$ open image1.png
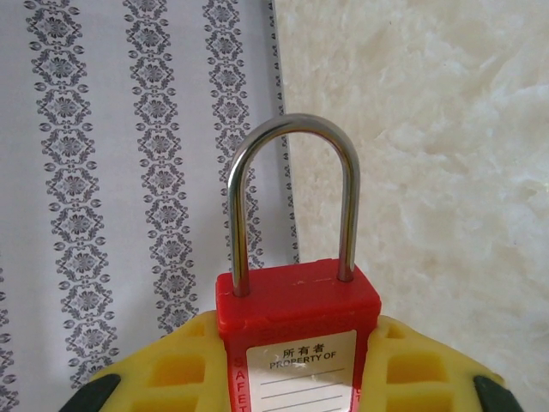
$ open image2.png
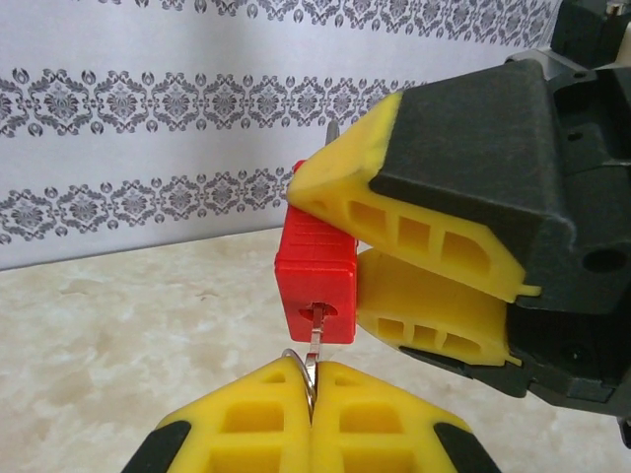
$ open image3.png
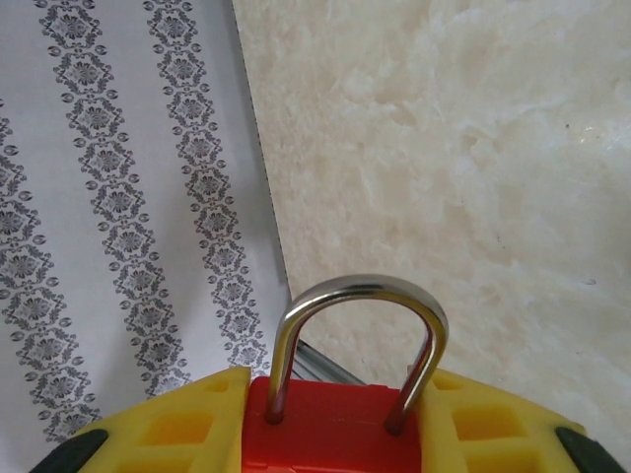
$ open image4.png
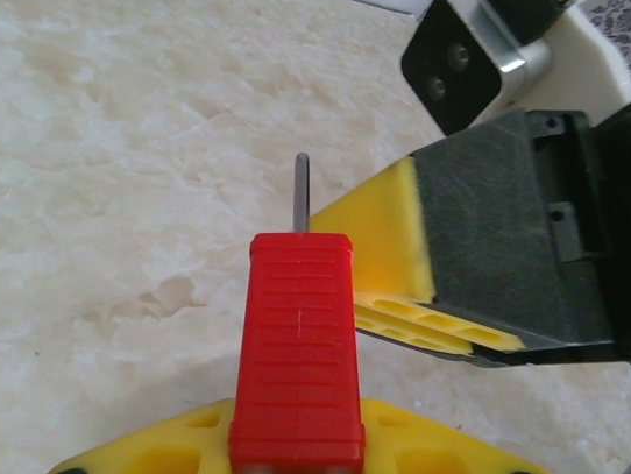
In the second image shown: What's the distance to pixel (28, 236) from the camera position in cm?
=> About 47.3cm.
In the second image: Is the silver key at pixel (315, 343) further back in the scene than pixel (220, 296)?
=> No
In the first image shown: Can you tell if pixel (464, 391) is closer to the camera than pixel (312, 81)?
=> Yes
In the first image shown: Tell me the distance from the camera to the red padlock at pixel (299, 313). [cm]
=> 7.5cm from the camera.
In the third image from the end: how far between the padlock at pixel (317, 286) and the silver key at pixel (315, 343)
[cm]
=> Roughly 1.4cm.
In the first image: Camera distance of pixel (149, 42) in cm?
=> It's about 56.4cm away.
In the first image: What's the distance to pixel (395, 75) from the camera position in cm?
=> That's 35.4cm.
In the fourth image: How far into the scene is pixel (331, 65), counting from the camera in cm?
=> 58.3cm.
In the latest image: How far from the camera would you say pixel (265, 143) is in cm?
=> Somewhere near 43.8cm.
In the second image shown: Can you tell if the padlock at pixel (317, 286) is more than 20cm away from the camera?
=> No
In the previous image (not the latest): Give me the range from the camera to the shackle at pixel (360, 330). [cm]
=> It's about 44.1cm away.
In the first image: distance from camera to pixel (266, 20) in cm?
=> Depth: 65.7cm.
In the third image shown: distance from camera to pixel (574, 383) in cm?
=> 23.0cm.
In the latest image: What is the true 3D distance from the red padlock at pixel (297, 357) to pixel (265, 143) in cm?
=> Estimated: 38.2cm.
